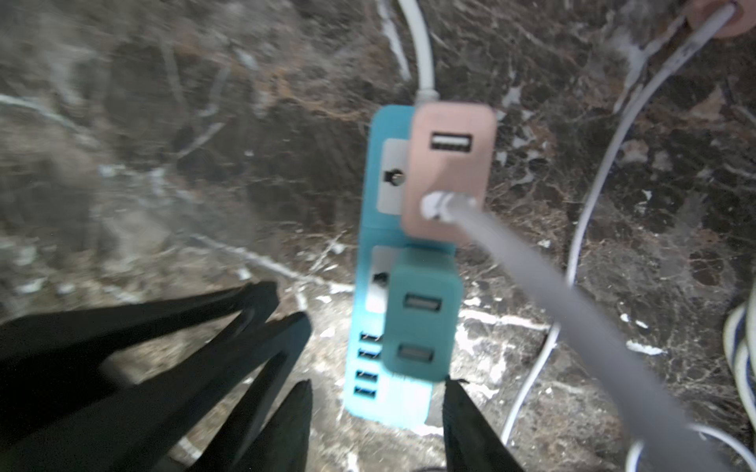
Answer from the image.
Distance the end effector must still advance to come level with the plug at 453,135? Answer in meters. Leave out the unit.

0.025

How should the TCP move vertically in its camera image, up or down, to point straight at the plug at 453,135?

up

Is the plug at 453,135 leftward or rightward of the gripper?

right

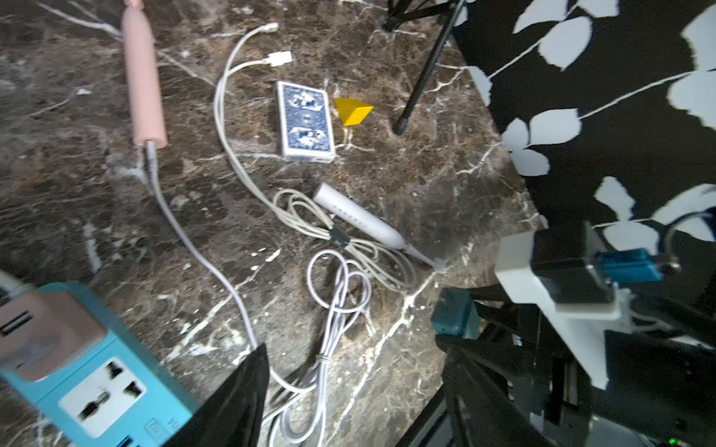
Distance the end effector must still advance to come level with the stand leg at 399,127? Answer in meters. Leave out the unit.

0.350

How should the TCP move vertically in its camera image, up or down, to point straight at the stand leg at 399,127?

up

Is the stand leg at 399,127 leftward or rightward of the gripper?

right

